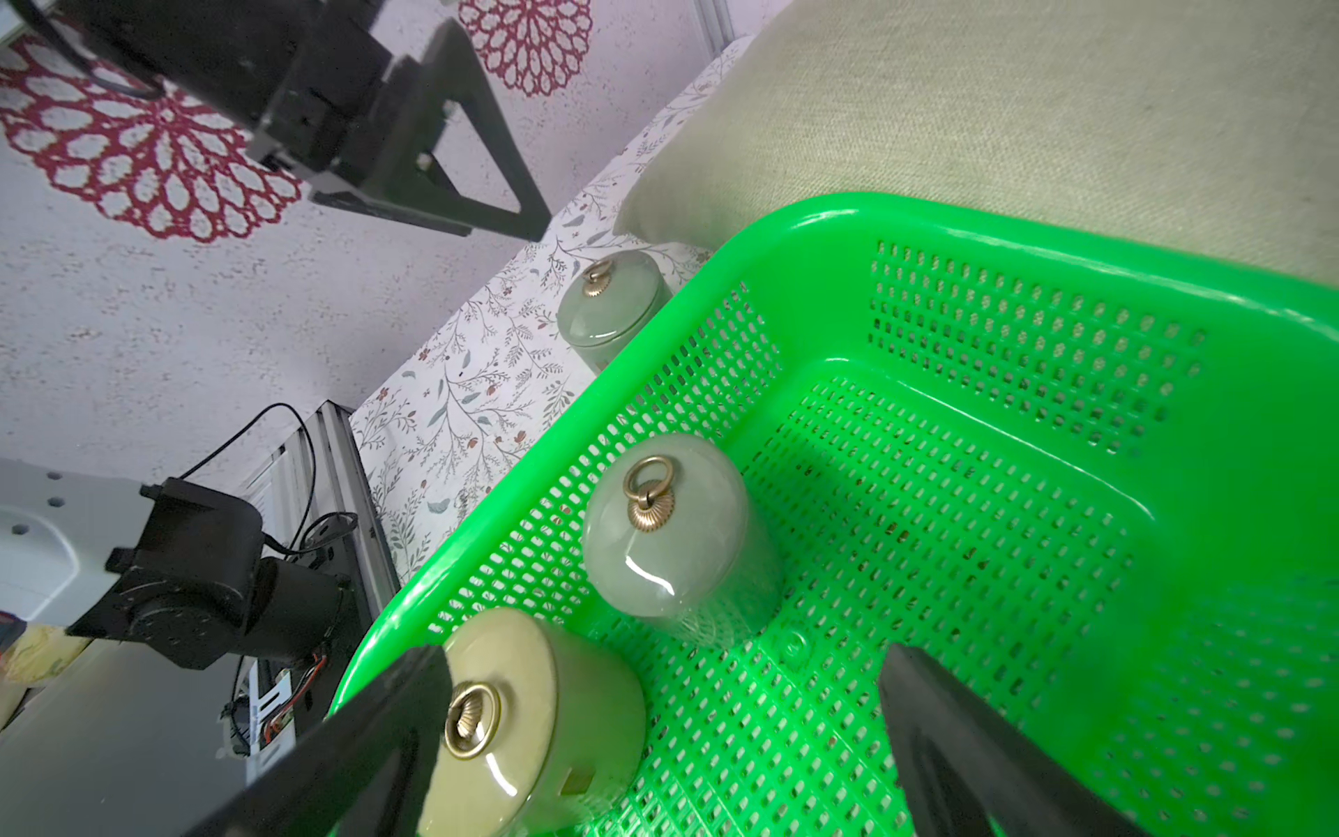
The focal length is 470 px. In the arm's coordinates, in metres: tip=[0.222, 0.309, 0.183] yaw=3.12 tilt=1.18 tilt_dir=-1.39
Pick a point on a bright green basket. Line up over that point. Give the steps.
Bright green basket: pixel (1020, 416)
Spot straight below the gripper: (821, 752)
Gap right in the picture ≈ 0.128 m
Gap up in the picture ≈ 0.130 m
Picture right, in the arm's axes = (cos(yaw), sin(yaw)) = (cos(3.12), sin(3.12)) = (-1.000, 0.022)
Picture up, in the arm's axes = (-sin(yaw), cos(yaw)) = (-0.022, -1.000)
Move = gap right · picture right + gap up · picture up = 0.128 · (-1.000, 0.022) + 0.130 · (-0.022, -1.000) = (-0.131, -0.127) m
Target = tip + move = (0.222, 0.309) + (-0.131, -0.127) = (0.091, 0.182) m
Length of the move = √((-0.131)² + (-0.127)²) = 0.182 m
Lined up to begin with (within 0.02 m)? 0.182 ≥ 0.02, so no
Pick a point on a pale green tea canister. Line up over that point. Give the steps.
Pale green tea canister: pixel (546, 719)
Spot straight below the gripper: (821, 752)
Gap right in the picture ≈ -0.088 m
Gap up in the picture ≈ 0.005 m
Picture right, in the arm's axes = (cos(yaw), sin(yaw)) = (cos(3.12), sin(3.12)) = (-1.000, 0.022)
Picture up, in the arm's axes = (-sin(yaw), cos(yaw)) = (-0.022, -1.000)
Move = gap right · picture right + gap up · picture up = -0.088 · (-1.000, 0.022) + 0.005 · (-0.022, -1.000) = (0.088, -0.007) m
Target = tip + move = (0.222, 0.309) + (0.088, -0.007) = (0.310, 0.302) m
Length of the move = √(0.088² + (-0.007)²) = 0.088 m
Lined up to begin with (within 0.02 m)? 0.088 ≥ 0.02, so no
